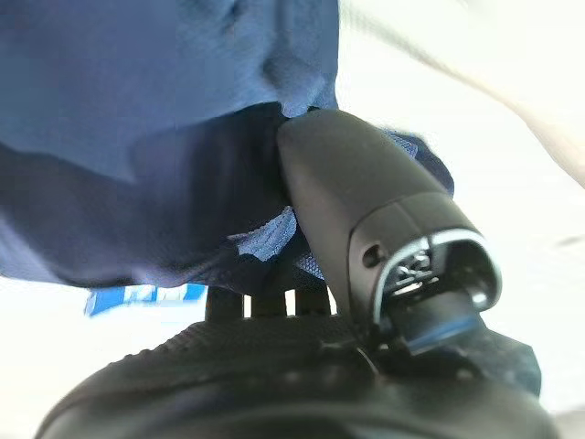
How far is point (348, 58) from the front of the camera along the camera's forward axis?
0.262 meters

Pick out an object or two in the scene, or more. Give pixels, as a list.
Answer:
- navy cloth (137, 137)
